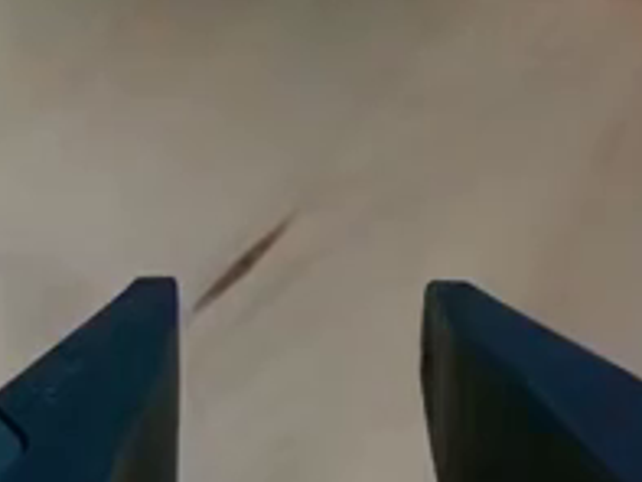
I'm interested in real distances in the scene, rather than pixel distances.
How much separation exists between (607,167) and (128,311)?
14.3 cm

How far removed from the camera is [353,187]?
0.196 meters

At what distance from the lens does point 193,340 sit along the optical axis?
169 mm

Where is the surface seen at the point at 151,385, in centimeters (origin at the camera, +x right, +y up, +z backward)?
(-1.3, -1.1, -8.3)

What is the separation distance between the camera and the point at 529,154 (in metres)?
0.213

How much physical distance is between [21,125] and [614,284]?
0.361ft

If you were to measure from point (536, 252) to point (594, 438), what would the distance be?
12.7 cm

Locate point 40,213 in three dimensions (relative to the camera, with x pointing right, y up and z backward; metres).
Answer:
(-0.048, 0.005, -0.175)

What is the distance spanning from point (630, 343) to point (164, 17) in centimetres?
10.6

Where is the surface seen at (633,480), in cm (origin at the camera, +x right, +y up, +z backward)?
(1.8, -1.4, -6.8)

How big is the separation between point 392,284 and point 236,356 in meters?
0.032

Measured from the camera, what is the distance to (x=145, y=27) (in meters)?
0.207

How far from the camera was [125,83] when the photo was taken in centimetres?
19.7

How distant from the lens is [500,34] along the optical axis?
233mm

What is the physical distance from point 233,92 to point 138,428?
13.1 cm

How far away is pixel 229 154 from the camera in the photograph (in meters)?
0.194

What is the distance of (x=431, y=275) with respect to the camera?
189mm

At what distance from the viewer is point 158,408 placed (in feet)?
0.287
